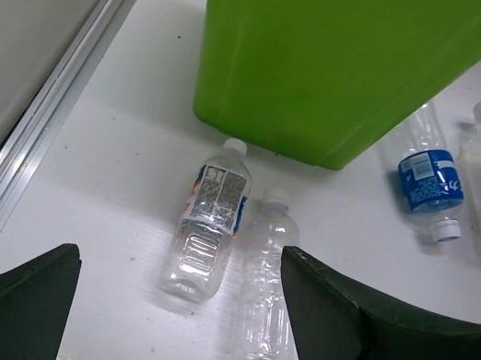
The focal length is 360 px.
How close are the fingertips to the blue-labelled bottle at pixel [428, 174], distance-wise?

I estimate 441 millimeters.

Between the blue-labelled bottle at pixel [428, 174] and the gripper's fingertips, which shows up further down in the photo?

The gripper's fingertips are further down in the photo.

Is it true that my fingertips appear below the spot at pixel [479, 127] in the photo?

Yes.

